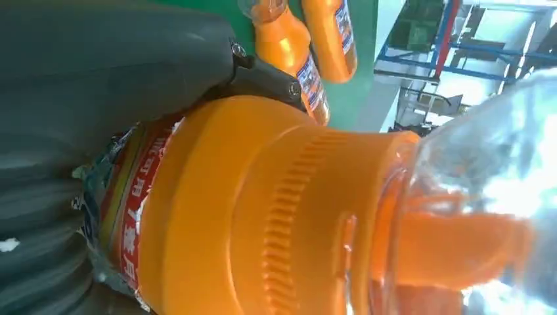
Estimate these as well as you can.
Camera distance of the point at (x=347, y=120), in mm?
879
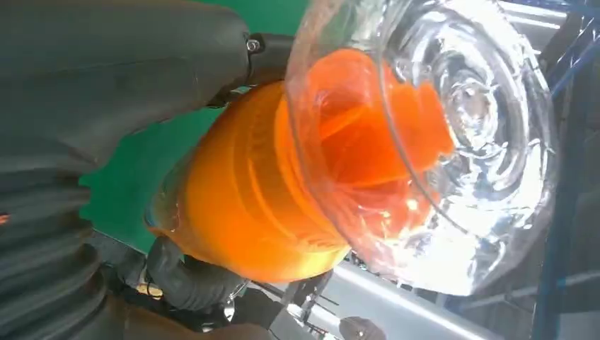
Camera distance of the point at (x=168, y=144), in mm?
377
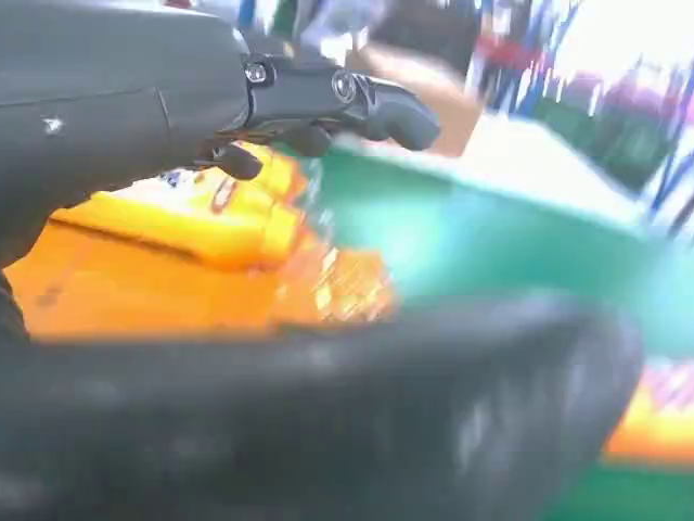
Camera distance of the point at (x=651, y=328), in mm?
565
